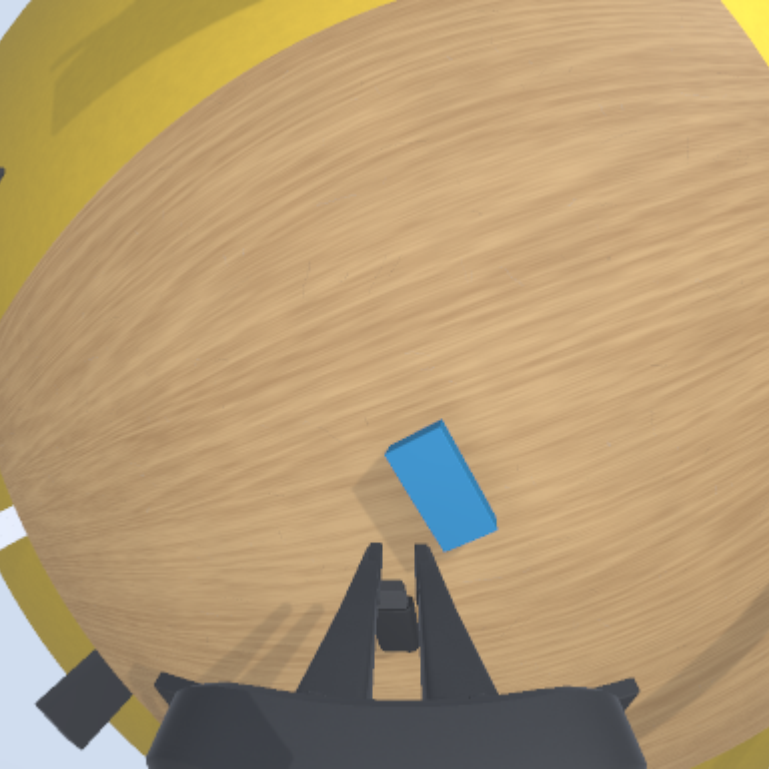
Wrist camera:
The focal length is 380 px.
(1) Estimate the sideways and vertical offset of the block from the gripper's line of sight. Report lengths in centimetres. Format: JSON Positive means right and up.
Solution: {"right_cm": 1.9, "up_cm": 1.2}
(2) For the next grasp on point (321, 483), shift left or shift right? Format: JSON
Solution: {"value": "left"}
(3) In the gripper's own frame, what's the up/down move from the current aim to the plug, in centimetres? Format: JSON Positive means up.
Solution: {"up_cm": -7.6}
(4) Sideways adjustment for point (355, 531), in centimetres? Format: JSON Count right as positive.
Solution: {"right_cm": -2.4}
